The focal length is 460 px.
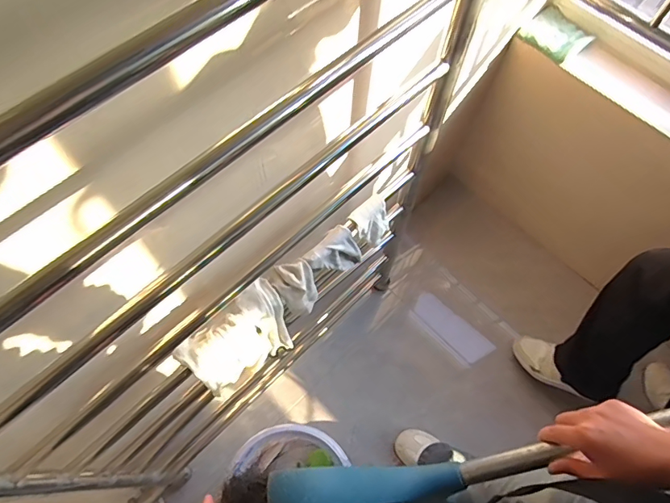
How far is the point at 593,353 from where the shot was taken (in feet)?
3.620

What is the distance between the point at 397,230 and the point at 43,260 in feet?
2.435

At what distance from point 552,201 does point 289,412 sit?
97.6 cm

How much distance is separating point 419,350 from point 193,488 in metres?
0.726

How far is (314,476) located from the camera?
459mm

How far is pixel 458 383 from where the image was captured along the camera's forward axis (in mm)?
1288

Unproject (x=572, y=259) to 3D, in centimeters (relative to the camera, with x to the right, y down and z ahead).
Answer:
(73.6, 2.5, 143.1)

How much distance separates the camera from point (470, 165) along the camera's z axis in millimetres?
1486

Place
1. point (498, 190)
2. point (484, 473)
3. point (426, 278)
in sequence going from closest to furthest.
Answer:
point (484, 473)
point (498, 190)
point (426, 278)

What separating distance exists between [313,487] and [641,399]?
1.284 meters

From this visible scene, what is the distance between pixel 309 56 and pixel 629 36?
0.817 metres

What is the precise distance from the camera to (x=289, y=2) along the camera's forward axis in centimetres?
52.1

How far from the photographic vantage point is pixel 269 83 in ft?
1.859

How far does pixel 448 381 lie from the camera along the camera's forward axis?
4.271ft

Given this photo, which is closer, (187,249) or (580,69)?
(187,249)

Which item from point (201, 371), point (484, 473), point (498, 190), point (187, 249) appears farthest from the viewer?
point (498, 190)

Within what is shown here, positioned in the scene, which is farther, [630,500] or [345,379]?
[345,379]

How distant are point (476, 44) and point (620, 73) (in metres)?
0.353

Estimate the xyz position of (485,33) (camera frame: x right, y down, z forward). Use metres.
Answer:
(0.309, -0.446, 0.944)

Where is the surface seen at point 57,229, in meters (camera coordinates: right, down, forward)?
(-0.281, -0.022, 0.466)

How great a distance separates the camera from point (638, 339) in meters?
0.980

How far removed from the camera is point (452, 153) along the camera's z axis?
149.0 centimetres

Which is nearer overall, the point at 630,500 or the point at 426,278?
the point at 630,500
